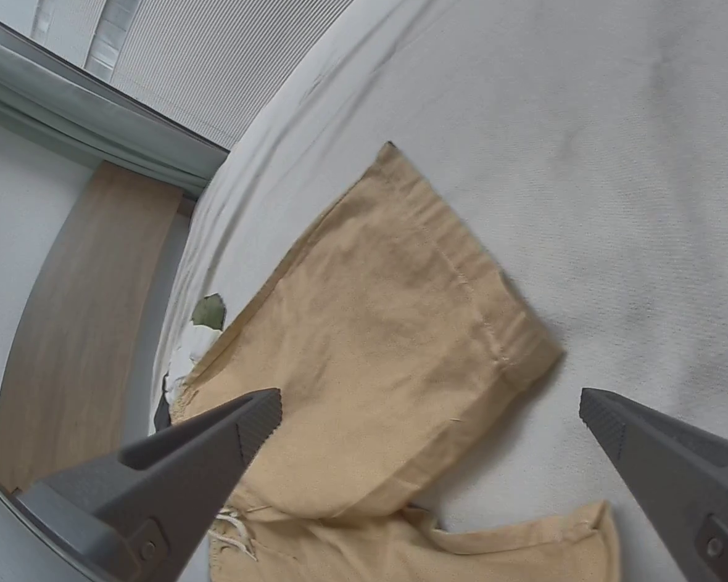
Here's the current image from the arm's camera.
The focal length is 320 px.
Prompt: Which of these is closer to the viewer: the surface at (237,375) or the surface at (663,240)?
Response: The surface at (663,240)

Prompt: what is distance of the surface at (384,42) to the camera
(Unit: centimeters)
Response: 38.1 cm

Prompt: Depth estimate for the surface at (301,163), please. (Unit: centimeters)
Response: 44.9 cm

Prompt: Estimate how far from the lens the surface at (556,168) is. (Unit: centimeters)
Response: 14.3 cm

Prompt: Please report the distance between the lens and the surface at (453,270). (Unit: centimeters)
Response: 18.1 cm

Prompt: From where this photo was taken, how far away is the surface at (530,10) in centimeters?
Response: 17.9 cm

Prompt: what's the real distance the surface at (453,270) to the surface at (384,42)
(Unit: centimeters)
Response: 40.2 cm

